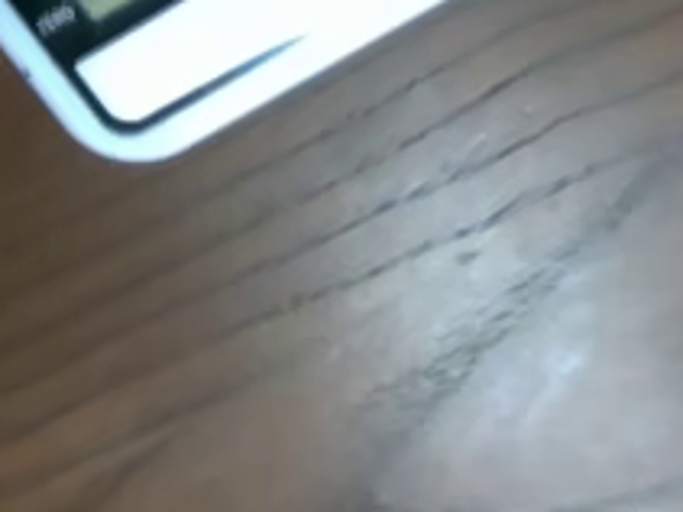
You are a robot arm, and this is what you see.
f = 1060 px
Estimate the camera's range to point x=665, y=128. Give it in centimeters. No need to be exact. 18cm
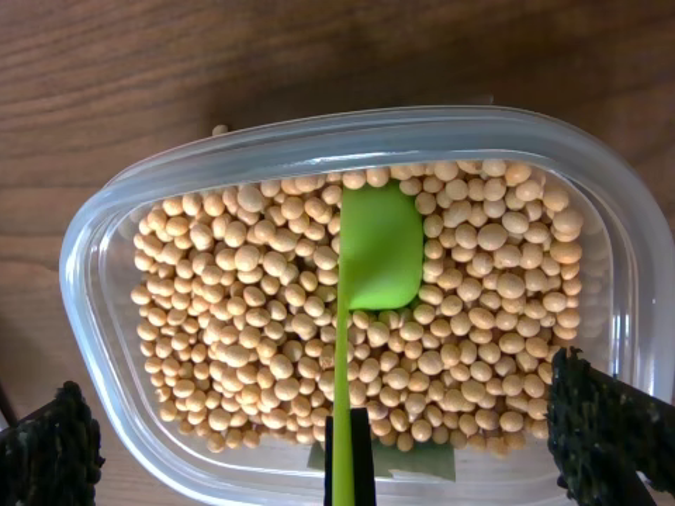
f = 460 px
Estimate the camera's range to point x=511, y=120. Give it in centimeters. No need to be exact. 10cm
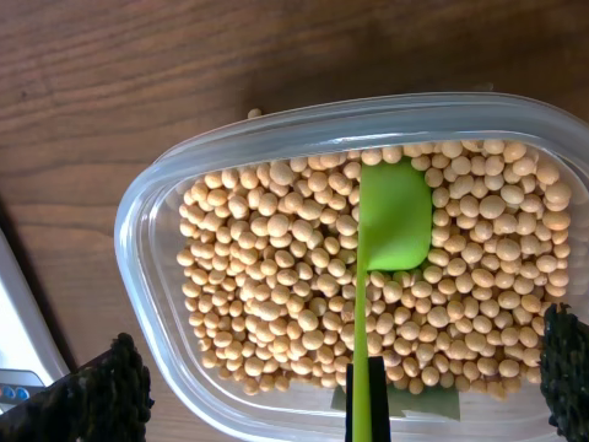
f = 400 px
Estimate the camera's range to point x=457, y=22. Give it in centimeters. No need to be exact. 15cm
